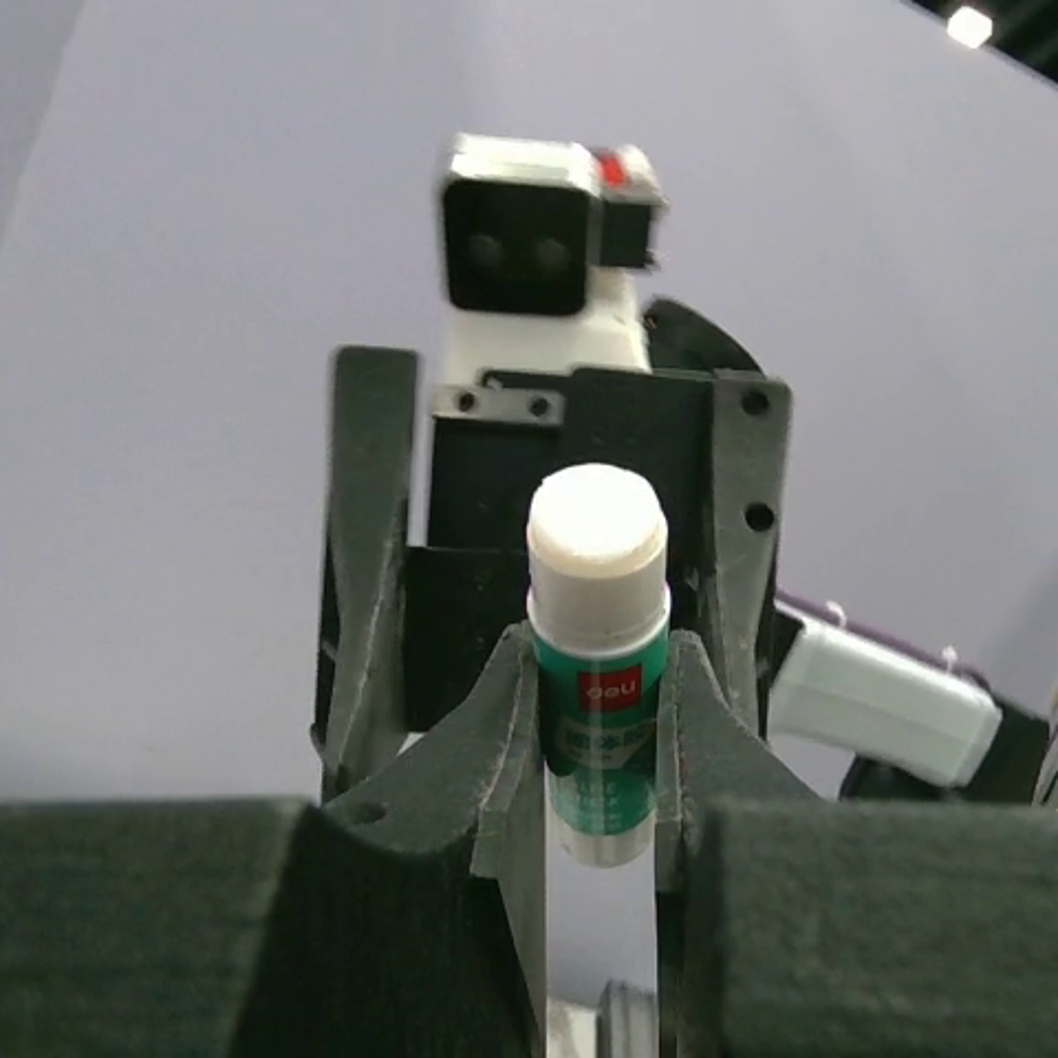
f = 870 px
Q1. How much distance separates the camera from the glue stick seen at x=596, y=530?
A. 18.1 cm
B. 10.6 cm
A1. B

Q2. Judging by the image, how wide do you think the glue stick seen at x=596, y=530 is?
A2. 1.8 cm

